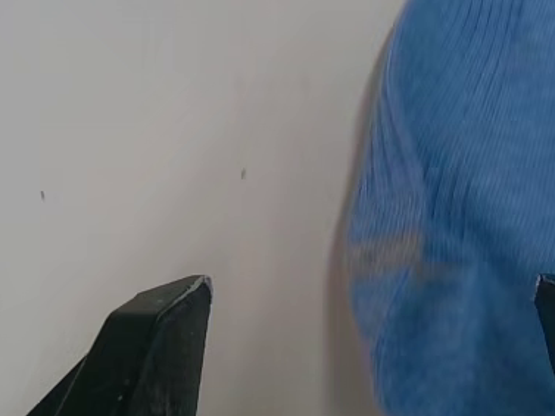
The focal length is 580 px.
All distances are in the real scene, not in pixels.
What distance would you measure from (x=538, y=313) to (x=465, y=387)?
0.72 inches

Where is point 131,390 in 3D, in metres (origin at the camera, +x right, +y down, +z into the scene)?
(-0.016, 0.021, 0.066)

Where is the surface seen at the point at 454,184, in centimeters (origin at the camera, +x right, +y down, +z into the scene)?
(3.8, -0.5, 12.2)

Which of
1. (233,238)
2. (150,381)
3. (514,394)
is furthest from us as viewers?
(233,238)

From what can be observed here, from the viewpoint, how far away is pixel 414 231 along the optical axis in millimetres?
113

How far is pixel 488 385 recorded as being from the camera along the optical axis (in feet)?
0.33

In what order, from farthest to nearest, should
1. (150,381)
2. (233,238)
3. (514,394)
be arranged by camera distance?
1. (233,238)
2. (514,394)
3. (150,381)

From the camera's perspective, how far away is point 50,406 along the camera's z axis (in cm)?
6.7

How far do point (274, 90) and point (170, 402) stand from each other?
0.09m

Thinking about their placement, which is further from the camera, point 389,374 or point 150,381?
point 389,374

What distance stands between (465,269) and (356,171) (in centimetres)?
3.6

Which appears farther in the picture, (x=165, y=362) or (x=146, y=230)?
(x=146, y=230)

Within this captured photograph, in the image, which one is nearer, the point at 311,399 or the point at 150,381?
the point at 150,381

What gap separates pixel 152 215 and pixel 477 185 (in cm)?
7.0

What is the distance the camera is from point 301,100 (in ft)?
0.47

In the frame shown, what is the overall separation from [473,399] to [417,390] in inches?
0.40

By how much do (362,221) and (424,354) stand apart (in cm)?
3.1

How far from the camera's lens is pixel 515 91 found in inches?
5.29

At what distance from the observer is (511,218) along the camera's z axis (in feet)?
0.39

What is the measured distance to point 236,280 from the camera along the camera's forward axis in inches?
4.70

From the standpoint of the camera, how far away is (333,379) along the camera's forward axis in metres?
0.11

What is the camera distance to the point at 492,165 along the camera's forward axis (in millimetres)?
124

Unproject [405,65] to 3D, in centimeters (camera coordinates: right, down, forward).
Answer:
(3.1, -3.5, 14.2)
